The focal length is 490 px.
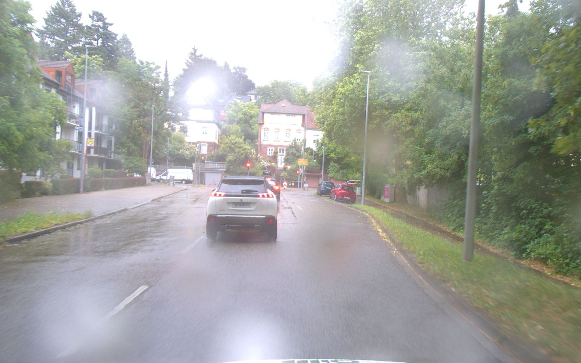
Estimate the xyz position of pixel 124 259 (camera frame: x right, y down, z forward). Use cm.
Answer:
(-314, 141, 899)

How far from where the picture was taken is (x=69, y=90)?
2009 inches

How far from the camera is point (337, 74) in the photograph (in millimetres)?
40613

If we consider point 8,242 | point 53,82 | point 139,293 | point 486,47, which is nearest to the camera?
point 139,293

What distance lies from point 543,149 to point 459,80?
313 inches

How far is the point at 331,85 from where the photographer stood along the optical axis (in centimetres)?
4725

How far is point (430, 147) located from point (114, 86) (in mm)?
42234

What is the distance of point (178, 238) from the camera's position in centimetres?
1150

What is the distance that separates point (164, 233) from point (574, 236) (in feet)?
47.8

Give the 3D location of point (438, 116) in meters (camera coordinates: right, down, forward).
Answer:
(10.07, -4.19, 34.44)

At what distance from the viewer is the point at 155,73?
57480mm

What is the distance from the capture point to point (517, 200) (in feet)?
71.2

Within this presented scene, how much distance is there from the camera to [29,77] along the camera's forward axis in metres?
20.8

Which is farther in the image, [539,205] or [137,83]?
[137,83]

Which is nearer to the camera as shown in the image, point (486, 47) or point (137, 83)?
point (486, 47)

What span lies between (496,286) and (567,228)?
42.5 feet

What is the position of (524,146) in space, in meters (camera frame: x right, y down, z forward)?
(10.51, -1.41, 22.36)

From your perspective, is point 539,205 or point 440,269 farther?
point 539,205

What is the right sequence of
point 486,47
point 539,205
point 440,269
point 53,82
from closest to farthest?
point 440,269 → point 486,47 → point 539,205 → point 53,82

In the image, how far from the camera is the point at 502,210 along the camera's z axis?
2304 cm

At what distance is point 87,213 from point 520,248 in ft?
53.0

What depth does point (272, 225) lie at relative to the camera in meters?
11.4

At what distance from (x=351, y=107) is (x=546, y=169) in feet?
50.8
